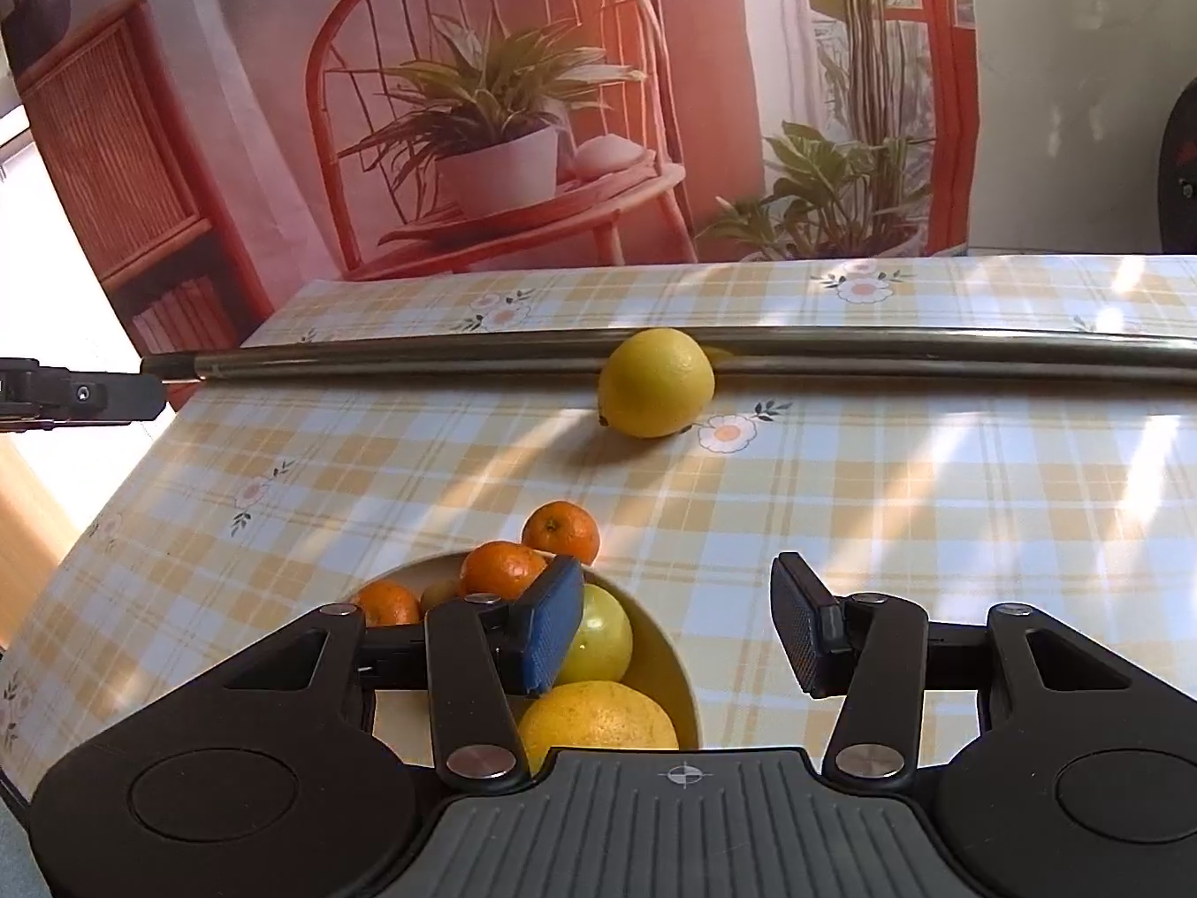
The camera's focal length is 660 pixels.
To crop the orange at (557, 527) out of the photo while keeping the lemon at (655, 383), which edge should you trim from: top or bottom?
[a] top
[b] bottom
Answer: [b]
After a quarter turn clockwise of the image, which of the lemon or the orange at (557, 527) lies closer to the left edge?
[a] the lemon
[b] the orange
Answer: [b]
